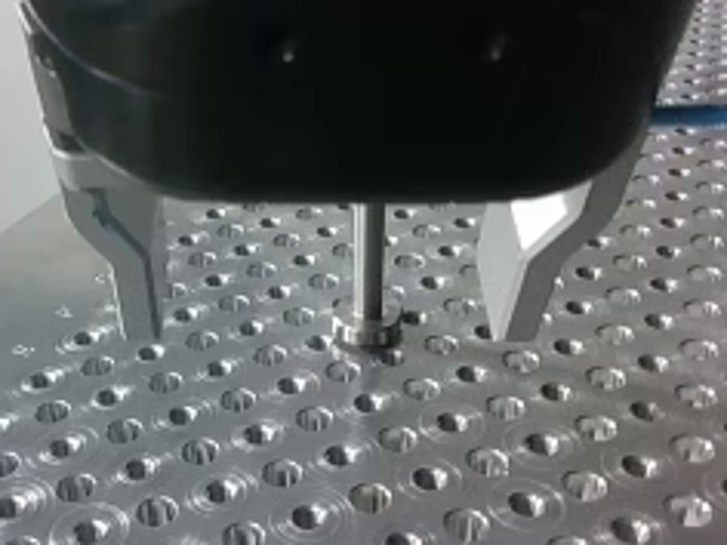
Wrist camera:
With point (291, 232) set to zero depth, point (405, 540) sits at -11 cm.
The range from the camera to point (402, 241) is 30 cm.
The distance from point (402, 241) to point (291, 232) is 4 cm.
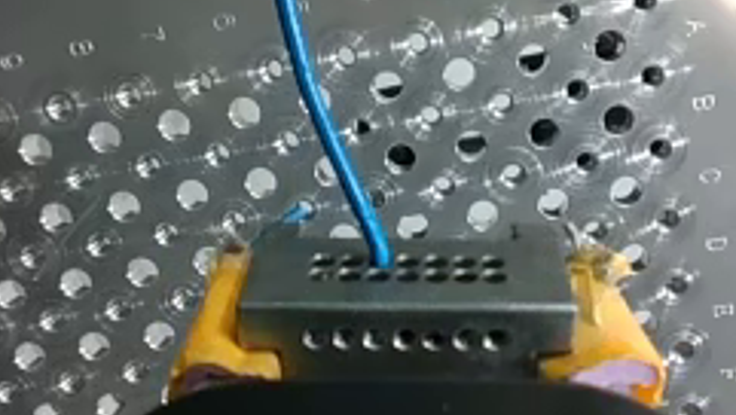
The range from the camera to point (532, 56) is 26 cm.
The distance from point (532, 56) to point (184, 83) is 10 cm.
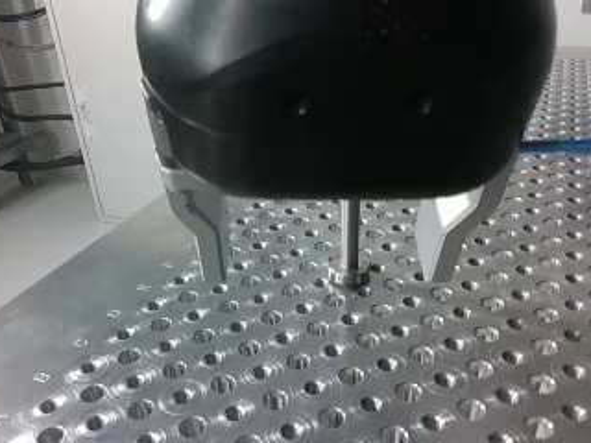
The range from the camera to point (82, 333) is 22 cm.
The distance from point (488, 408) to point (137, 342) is 13 cm.
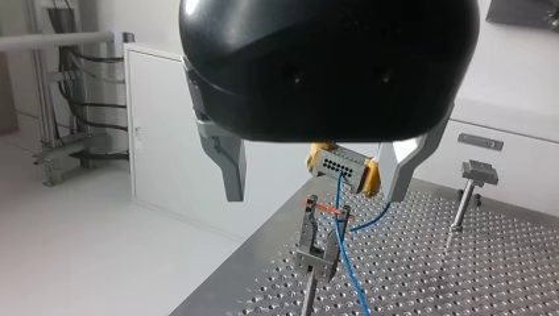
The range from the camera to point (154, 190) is 176 cm.
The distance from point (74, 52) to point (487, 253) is 185 cm.
